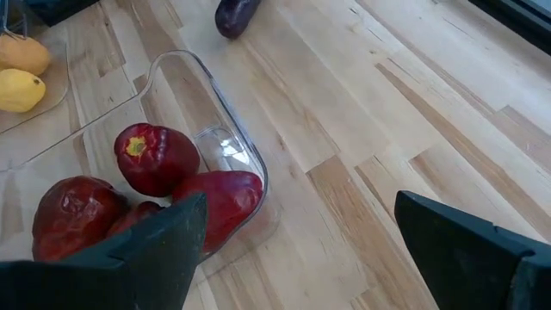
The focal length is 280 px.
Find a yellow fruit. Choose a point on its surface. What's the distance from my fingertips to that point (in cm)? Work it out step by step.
Where the fingertips would meet: at (308, 204), depth ≈ 10.9 cm
Yellow fruit: at (21, 86), depth ≈ 37.4 cm
Ahead = object depth − fingertip depth = 37.4 − 10.9 = 26.5 cm
Right of the fingertips ≈ -36.1 cm
Down from the fingertips ≈ -11.3 cm
Distance = √(ahead² + right² + down²) = √(26.5² + (-36.1)² + (-11.3)²) = 46.2 cm
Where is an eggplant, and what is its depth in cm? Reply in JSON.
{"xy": [236, 18], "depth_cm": 35.9}
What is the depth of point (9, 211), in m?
0.340
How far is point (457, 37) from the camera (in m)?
0.313
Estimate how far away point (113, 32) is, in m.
0.442
